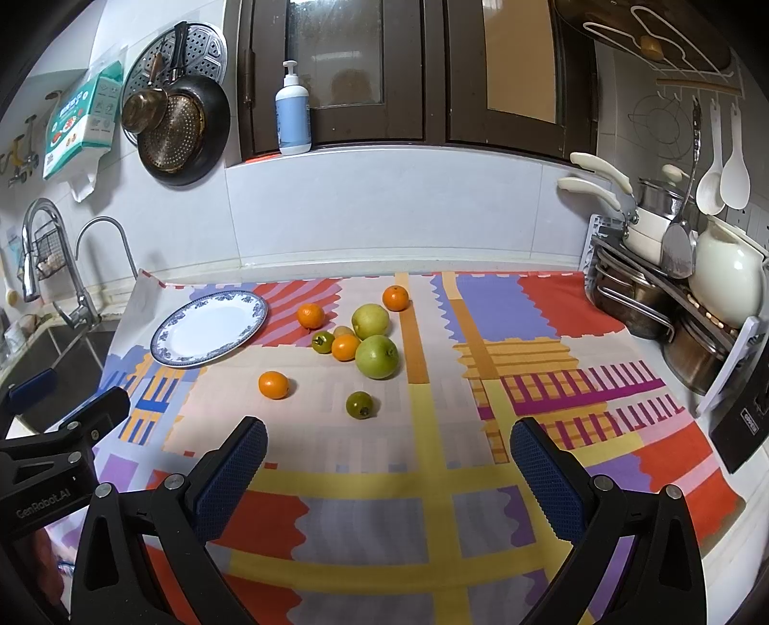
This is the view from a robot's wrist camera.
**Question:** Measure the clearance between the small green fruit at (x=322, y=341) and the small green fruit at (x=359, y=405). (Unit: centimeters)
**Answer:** approx. 9.9 cm

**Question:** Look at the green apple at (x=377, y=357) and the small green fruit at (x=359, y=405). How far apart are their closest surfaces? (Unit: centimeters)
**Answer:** approx. 3.7 cm

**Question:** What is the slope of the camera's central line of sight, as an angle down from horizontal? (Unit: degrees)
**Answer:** approx. 32°

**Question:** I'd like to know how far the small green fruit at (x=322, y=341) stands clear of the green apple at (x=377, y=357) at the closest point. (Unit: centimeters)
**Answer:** approx. 5.3 cm

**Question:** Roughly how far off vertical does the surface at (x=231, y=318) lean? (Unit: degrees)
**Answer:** approx. 87°

